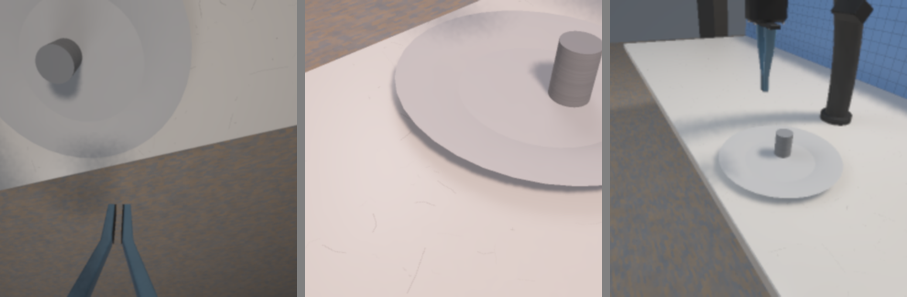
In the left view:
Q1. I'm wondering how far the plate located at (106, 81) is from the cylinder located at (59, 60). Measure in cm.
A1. About 7.8 centimetres

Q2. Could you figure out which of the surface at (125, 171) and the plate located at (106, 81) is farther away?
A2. The surface at (125, 171)

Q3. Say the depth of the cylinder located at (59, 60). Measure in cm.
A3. About 20.6 centimetres

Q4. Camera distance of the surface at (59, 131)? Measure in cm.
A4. About 29.9 centimetres

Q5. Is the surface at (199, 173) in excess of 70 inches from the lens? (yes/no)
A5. No

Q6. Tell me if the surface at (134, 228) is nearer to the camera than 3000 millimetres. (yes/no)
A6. Yes

